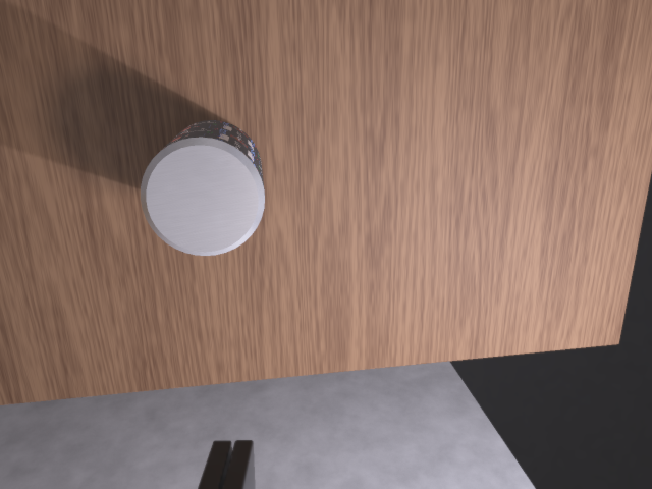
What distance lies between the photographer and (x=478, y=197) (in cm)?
45.0

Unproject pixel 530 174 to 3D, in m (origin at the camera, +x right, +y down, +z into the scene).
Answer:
(0.180, -0.061, 0.450)

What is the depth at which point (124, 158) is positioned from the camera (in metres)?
0.40

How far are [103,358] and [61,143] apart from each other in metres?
0.19

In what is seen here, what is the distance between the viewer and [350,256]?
452mm

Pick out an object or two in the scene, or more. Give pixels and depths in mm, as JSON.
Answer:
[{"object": "can", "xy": [205, 189], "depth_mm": 306}]

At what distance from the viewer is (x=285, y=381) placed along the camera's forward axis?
1.01 m

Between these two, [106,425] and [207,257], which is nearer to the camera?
[207,257]

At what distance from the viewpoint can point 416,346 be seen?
0.49 meters

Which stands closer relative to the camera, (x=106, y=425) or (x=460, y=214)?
(x=460, y=214)

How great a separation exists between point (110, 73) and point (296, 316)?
0.814ft

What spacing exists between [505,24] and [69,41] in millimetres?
330

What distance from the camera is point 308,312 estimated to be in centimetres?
46.4

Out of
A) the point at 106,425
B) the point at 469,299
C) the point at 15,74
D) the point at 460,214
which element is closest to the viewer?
the point at 15,74

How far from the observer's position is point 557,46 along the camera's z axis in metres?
0.42

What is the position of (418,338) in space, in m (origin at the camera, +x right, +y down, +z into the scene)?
(0.088, 0.090, 0.489)

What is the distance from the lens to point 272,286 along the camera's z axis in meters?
0.45

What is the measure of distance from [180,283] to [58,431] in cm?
62.7
